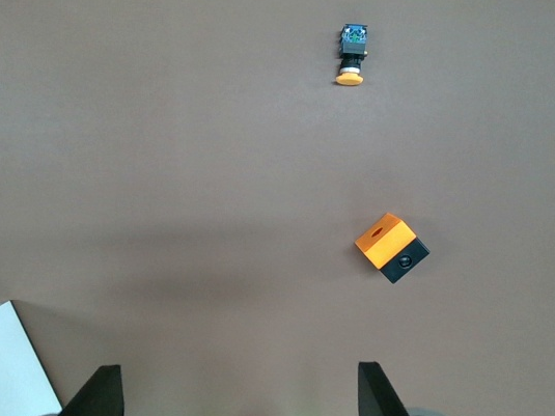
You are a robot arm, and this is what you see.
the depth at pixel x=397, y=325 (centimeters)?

I'd say 67.0 cm.

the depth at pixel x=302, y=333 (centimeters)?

I'd say 67.3 cm.

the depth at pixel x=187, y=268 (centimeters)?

I'd say 65.7 cm.

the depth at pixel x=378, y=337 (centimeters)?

I'd say 67.3 cm.

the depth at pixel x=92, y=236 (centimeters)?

I'd say 64.9 cm.

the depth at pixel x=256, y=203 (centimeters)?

I'd say 64.2 cm.

